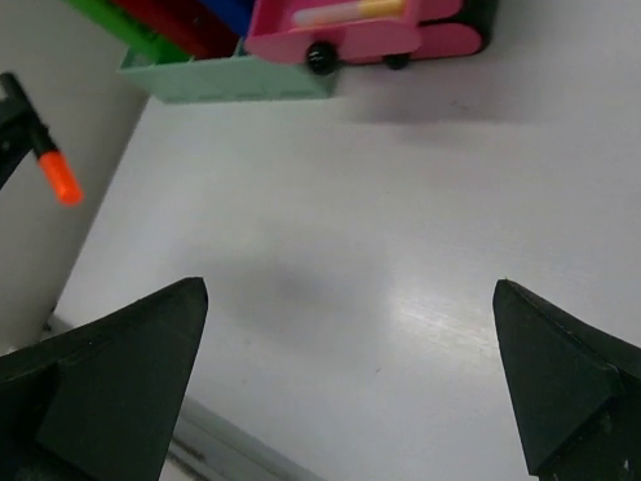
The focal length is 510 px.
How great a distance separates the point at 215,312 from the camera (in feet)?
1.999

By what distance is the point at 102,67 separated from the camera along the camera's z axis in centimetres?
83.1

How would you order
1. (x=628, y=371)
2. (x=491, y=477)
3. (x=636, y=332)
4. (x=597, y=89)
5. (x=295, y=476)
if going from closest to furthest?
(x=628, y=371) → (x=636, y=332) → (x=491, y=477) → (x=597, y=89) → (x=295, y=476)

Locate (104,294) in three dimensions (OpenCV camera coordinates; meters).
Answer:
(-0.304, 0.075, 0.745)

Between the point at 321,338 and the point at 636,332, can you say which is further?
the point at 321,338

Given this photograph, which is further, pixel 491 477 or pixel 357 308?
pixel 357 308

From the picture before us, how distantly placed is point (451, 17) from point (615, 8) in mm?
153

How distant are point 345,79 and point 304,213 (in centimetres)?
17.4

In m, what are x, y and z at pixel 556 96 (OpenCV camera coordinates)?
(0.219, -0.134, 0.449)

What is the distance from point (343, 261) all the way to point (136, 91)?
0.554m

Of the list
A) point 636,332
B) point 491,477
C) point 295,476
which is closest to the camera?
point 636,332

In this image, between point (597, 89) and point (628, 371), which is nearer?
point (628, 371)

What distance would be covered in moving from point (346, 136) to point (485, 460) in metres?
0.361

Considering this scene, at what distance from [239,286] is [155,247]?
177 millimetres

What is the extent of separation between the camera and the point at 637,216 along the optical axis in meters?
0.380

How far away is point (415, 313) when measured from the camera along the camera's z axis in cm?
46.4

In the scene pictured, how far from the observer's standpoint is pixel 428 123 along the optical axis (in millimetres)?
520

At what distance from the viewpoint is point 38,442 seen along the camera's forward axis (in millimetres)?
80

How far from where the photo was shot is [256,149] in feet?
2.159

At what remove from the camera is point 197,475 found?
553mm

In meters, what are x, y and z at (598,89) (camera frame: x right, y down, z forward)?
(0.249, -0.135, 0.427)

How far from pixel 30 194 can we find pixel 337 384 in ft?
1.904

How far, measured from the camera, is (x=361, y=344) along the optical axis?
48.7cm
